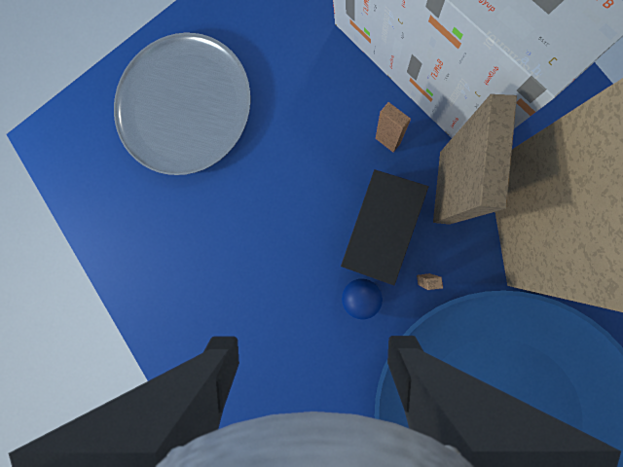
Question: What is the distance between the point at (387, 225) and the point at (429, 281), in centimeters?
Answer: 6.7 cm.

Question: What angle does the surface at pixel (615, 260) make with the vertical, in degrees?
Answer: 0 deg.

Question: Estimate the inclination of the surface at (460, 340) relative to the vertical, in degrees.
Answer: 77 deg.

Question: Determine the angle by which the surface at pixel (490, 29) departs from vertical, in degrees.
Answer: 89 deg.

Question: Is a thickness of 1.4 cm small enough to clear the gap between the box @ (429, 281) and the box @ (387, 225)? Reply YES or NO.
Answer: YES.

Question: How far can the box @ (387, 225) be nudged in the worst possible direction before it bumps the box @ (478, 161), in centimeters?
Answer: 1.7 cm.

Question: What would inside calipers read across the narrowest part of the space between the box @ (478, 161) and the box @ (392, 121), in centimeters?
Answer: 4.5 cm.

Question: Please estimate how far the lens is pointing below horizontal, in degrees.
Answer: 82 deg.

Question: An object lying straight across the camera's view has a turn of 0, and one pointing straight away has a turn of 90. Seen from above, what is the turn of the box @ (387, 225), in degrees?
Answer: 71 deg.

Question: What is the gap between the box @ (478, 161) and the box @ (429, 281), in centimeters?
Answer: 5.6 cm.

